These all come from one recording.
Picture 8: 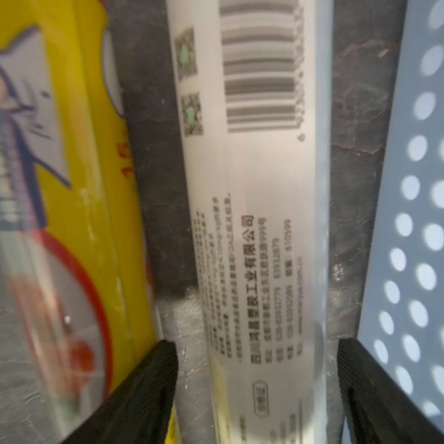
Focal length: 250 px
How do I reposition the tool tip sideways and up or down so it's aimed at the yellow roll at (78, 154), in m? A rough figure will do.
left 0.05 metres, up 0.07 metres

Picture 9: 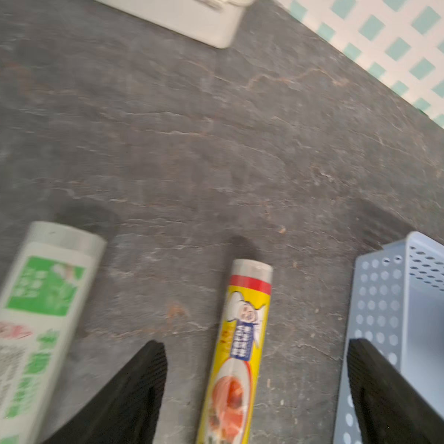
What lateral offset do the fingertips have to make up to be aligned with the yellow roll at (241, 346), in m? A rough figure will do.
left 0.01 metres

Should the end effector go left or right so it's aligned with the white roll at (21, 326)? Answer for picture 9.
left

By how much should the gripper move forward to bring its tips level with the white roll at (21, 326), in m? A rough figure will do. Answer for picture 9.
0.04 metres

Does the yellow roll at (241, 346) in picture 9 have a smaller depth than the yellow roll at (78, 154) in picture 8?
no

